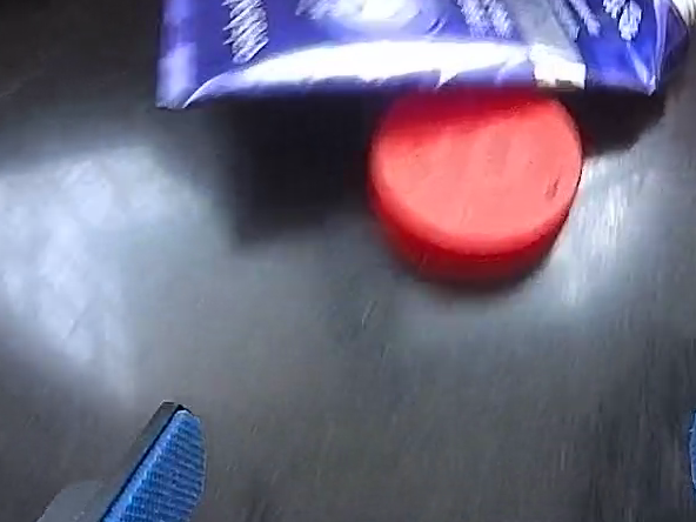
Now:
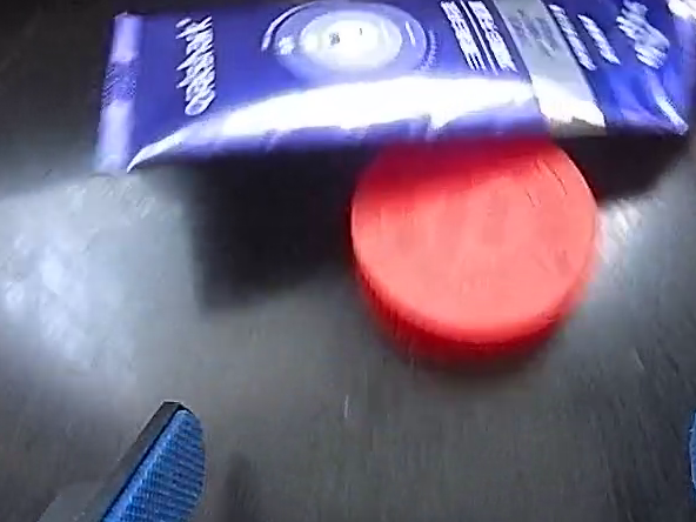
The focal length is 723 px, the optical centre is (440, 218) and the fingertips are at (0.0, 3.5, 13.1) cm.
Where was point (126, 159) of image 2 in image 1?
[184, 96]
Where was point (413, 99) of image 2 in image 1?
[426, 56]
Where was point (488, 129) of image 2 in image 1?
[489, 83]
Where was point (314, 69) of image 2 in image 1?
[343, 30]
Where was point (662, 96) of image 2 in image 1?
[638, 62]
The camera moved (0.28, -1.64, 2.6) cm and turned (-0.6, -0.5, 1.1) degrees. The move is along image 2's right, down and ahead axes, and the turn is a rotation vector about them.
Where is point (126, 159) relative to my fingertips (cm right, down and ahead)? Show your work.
Same point in image 1: (184, 96)
Lens distortion: significant, but it mostly cancels in the depth
With the camera's turn undone = (184, 96) rotated by (0.6, 0.5, -1.1) degrees = (188, 93)
Parallax in y = 93 - 159 = -66 px
Pixels from centre = 93 - 218 = -125 px
Depth = (focal length * move down - pixels from centre * move ahead) / parallax = (723 * (-1.64) - (-125) * 2.6) / (-66) = (-1185.72 - (-325)) / (-66) = -860.72 / (-66) = 13.0 cm
Right of the camera ~ -6.1 cm
Down from the camera ~ -1.1 cm
From the fingertips = (right, down, depth) - fingertips = (-6.1, -1.1, 13.0) - (0.0, 3.5, 13.1) = (-6.1, -4.6, -0.1) cm
Between the fingers? no
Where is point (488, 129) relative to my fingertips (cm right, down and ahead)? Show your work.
Same point in image 1: (489, 83)
Lens distortion: small
With the camera's turn undone = (489, 83) rotated by (0.6, 0.5, -1.1) degrees = (493, 74)
Parallax in y = 74 - 129 = -55 px
Pixels from centre = 74 - 218 = -144 px
Depth = (focal length * move down - pixels from centre * move ahead) / parallax = (723 * (-1.64) - (-144) * 2.6) / (-55) = (-1185.72 - (-374.4)) / (-55) = -811.32 / (-55) = 14.8 cm
Right of the camera = (x - centre x) * depth / focal length = (488 - 440) * 14.8 / 723 = 1.0 cm
Down from the camera = (y - centre y) * depth / focal length = (129 - 218) * 14.8 / 723 = -1.8 cm
From the fingertips = (right, down, depth) - fingertips = (1.0, -1.8, 14.8) - (0.0, 3.5, 13.1) = (1.0, -5.3, 1.7) cm
Between the fingers? no
